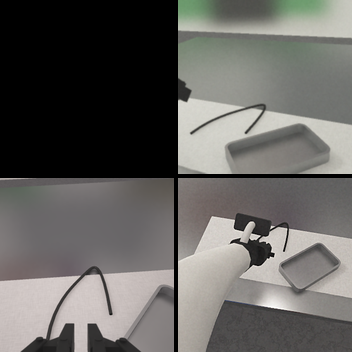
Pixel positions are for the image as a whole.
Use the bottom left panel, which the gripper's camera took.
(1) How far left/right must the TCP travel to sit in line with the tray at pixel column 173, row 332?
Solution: 16.1 centimetres to the right
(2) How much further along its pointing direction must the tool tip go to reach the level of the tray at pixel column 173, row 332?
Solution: 14.0 centimetres
